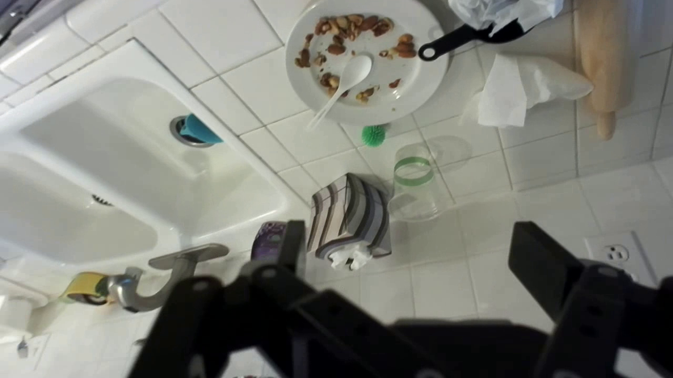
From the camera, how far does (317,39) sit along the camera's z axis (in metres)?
0.479

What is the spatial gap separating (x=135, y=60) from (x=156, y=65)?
0.028m

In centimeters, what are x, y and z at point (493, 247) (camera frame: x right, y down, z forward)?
(29.4, 10.8, 72.9)

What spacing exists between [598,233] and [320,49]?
55.5cm

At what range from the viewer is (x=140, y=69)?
551 mm

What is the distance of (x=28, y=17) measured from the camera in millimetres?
507

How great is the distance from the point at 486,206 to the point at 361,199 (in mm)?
258

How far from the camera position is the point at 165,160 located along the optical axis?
3.378ft

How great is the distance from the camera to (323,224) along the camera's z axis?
74.4 cm

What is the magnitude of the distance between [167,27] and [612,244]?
749mm

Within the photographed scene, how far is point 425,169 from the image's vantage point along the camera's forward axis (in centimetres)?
71.3

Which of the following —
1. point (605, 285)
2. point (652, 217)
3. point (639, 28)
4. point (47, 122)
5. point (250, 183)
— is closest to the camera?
point (605, 285)

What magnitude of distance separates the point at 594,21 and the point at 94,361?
1.371m

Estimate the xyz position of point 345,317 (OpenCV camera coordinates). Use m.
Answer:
(0.002, 0.030, 0.090)

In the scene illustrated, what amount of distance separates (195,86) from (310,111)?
0.573ft

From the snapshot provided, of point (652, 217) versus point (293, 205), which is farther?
point (293, 205)

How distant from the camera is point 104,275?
46.29 inches

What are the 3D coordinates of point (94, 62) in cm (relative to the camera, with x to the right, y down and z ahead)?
(-34.6, -18.1, 54.9)

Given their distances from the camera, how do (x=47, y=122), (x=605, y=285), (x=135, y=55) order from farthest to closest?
(x=47, y=122) → (x=135, y=55) → (x=605, y=285)

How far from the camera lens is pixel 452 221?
0.795m

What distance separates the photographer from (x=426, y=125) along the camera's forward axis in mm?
622

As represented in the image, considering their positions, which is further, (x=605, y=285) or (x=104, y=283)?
(x=104, y=283)

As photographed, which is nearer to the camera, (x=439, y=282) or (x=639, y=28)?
(x=639, y=28)
